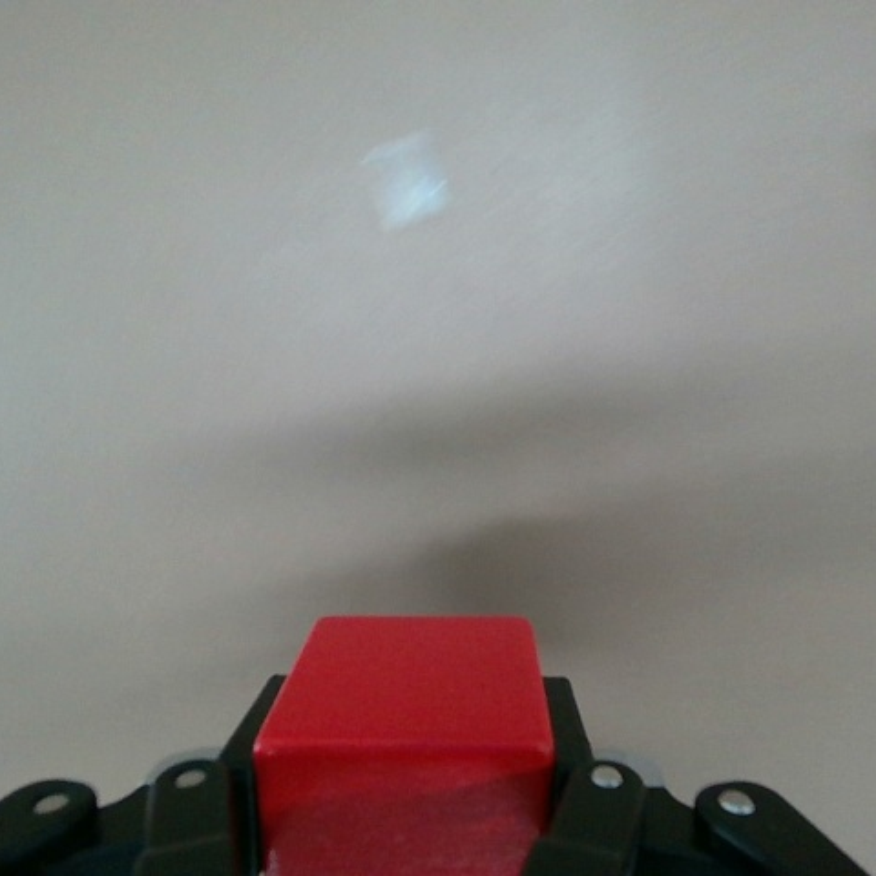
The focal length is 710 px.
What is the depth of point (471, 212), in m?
0.274
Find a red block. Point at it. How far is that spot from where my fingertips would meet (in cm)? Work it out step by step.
Where the fingertips would meet: pixel (417, 713), depth ≈ 16.4 cm
Red block: pixel (406, 743), depth ≈ 11.3 cm
Ahead = object depth - fingertip depth = 11.3 - 16.4 = -5.1 cm
Right of the fingertips ≈ 0.1 cm
Down from the fingertips ≈ -1.5 cm
Total distance = √(ahead² + right² + down²) = √((-5.1)² + 0.1² + (-1.5)²) = 5.3 cm
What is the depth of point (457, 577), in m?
0.301
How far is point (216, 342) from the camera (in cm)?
28.6
